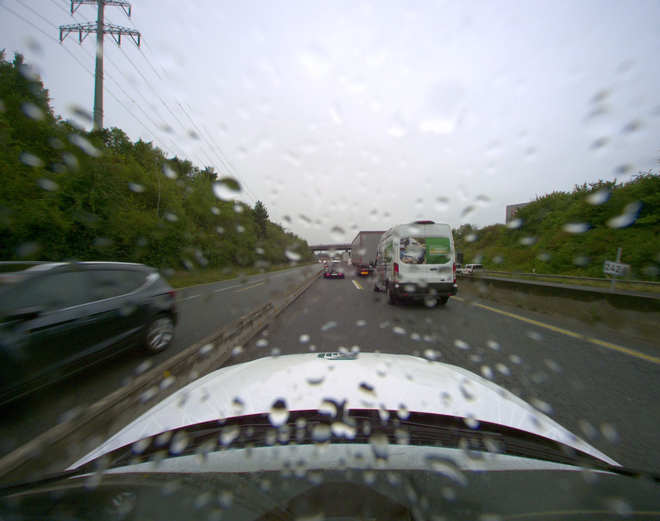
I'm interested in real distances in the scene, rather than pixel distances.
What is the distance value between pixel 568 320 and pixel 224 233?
32.3 metres

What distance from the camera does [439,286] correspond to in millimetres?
6973

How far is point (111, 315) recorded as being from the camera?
10.7 ft

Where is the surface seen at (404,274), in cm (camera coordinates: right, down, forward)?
(215, 47, 756)

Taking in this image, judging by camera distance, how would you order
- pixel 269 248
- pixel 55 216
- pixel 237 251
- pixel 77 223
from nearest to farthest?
1. pixel 55 216
2. pixel 77 223
3. pixel 237 251
4. pixel 269 248

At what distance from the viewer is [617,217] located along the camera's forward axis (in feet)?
92.9

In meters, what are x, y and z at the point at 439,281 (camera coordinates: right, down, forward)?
(3.17, 0.68, 7.47)

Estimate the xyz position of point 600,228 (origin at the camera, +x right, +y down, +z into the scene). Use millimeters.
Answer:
(31152, -3535, 28922)

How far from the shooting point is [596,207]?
30.2 meters

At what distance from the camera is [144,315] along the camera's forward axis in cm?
377

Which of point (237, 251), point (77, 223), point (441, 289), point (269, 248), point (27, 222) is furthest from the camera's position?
point (269, 248)

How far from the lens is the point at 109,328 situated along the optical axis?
322 centimetres

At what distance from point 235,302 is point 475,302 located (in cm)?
864

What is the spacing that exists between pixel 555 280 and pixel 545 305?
88.2ft

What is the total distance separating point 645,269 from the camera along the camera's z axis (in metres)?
21.8

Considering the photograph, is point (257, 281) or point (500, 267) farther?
point (500, 267)

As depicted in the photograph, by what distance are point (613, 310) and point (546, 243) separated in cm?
3762

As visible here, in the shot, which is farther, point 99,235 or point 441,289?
point 99,235

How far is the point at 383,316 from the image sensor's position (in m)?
7.33

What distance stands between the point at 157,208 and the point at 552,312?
28.5m

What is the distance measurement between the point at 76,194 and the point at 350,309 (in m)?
14.1

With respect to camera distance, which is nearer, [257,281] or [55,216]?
[55,216]

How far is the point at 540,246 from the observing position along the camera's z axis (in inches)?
1462
